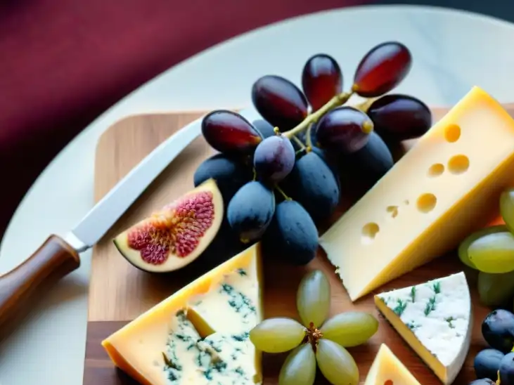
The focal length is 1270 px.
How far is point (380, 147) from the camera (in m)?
0.657
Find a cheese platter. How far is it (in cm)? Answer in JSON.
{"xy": [369, 297], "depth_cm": 64.6}
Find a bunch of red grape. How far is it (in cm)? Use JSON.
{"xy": [309, 147], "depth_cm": 64.2}
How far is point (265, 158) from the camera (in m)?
0.619
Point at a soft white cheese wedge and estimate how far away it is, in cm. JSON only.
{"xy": [432, 321], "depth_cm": 61.5}
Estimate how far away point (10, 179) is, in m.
0.822
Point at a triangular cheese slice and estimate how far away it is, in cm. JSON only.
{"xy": [204, 350], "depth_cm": 60.6}
